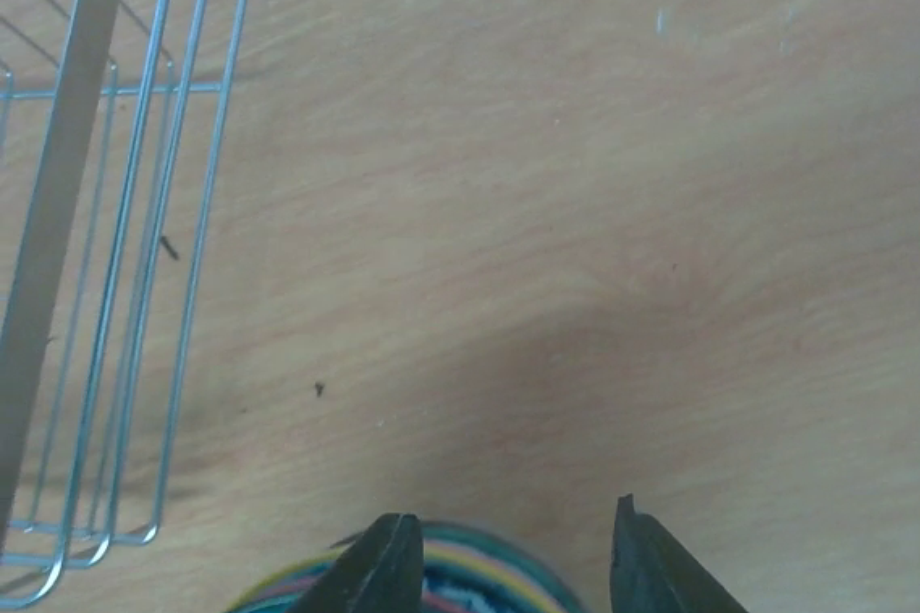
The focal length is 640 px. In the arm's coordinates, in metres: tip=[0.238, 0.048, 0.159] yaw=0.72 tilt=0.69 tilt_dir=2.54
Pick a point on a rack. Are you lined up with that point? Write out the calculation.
Rack: at (99, 93)
Spot straight below the gripper: (599, 494)
Error right in the picture ~ -0.145 m
Error up in the picture ~ 0.124 m
Picture right, in the arm's axes = (cos(yaw), sin(yaw)) = (cos(0.72), sin(0.72)) = (0.752, 0.659)
Picture up, in the arm's axes = (-sin(yaw), cos(yaw)) = (-0.659, 0.752)
Move = error right * picture right + error up * picture up = -0.145 * (0.752, 0.659) + 0.124 * (-0.659, 0.752) = (-0.191, -0.002) m
Goal = tip + move = (0.238, 0.048) + (-0.191, -0.002) = (0.047, 0.046) m
Length of the move = sqrt((-0.191)**2 + (-0.002)**2) = 0.191 m
Lined up (within 0.02 m)? 0.191 >= 0.02, so no
